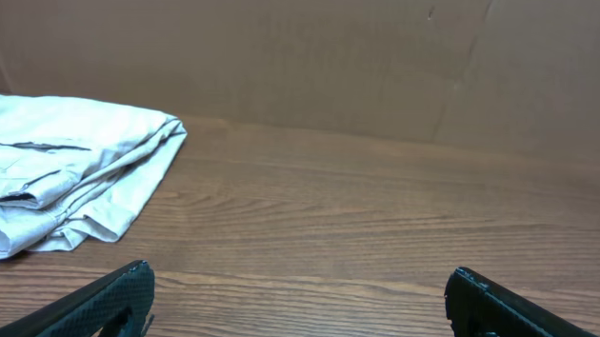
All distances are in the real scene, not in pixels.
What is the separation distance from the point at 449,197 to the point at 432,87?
0.766 feet

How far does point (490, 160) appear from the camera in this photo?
2.044ft

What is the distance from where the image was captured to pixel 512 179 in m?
0.561

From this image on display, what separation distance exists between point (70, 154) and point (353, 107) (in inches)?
17.95

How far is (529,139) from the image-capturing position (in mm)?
664

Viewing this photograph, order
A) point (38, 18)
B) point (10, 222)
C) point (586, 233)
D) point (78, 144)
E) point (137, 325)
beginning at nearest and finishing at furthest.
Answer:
1. point (137, 325)
2. point (10, 222)
3. point (78, 144)
4. point (586, 233)
5. point (38, 18)

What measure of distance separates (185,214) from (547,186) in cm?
62.3

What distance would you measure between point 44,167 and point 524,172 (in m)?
0.756

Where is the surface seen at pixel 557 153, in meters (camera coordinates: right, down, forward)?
(0.584, -0.034, 0.687)

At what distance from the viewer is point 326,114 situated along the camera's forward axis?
23.99 inches

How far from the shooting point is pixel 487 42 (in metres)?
0.548

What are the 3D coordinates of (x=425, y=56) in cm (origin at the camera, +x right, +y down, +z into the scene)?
(22.7, -20.3, 55.7)

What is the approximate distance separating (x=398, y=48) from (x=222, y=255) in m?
0.459

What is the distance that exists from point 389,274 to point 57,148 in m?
0.403

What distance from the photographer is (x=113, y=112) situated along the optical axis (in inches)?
17.14

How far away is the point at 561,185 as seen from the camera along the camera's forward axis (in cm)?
57.4

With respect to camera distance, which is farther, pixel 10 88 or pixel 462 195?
pixel 10 88

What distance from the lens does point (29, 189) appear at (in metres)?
0.275

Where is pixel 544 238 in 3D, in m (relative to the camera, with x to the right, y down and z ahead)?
(0.337, 0.096, 0.417)

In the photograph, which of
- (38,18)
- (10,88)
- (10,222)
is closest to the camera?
(10,222)

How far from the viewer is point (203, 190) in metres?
0.394

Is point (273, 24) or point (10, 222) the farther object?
point (273, 24)

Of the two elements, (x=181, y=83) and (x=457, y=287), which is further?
(x=181, y=83)
